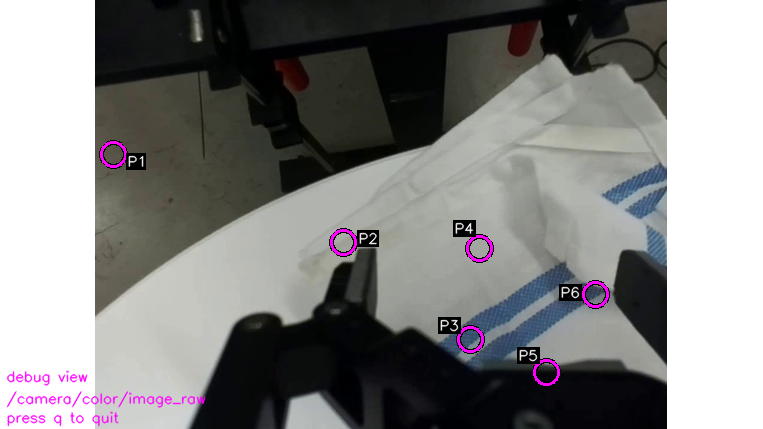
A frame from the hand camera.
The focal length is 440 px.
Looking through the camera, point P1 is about 113cm away.
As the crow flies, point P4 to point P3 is 5cm.
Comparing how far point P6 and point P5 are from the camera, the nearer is point P5.
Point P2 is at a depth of 25cm.
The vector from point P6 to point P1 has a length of 121cm.
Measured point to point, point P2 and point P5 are 16cm apart.
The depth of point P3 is 23cm.
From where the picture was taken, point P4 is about 24cm away.
